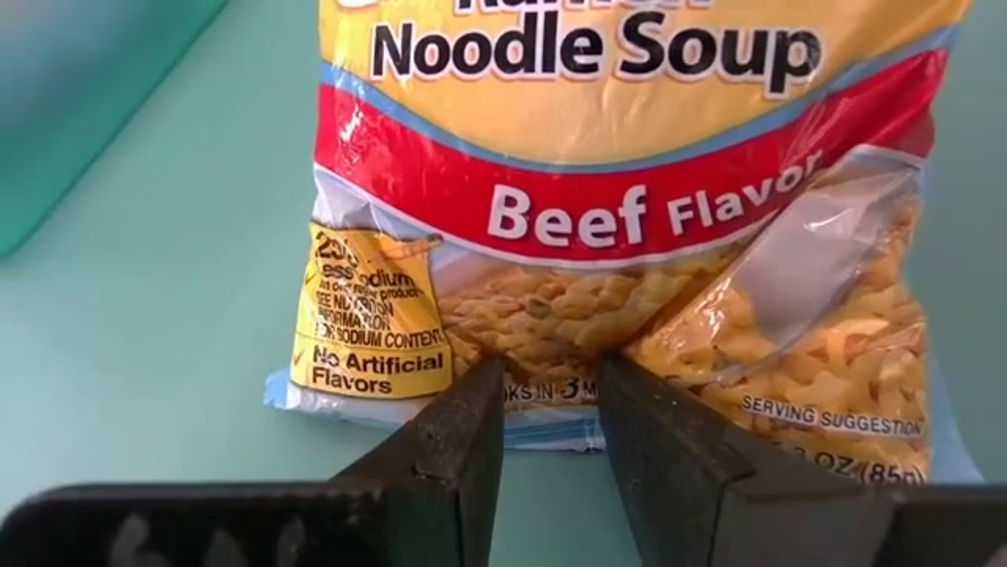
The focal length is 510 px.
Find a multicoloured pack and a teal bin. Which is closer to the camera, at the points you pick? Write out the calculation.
Multicoloured pack: pixel (617, 170), depth ≈ 8.1 cm
Teal bin: pixel (88, 49), depth ≈ 16.6 cm
Comparison: 8.1 < 16.6
Closer: multicoloured pack
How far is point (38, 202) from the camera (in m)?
0.167
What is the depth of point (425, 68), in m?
0.082
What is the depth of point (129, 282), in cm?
14.3
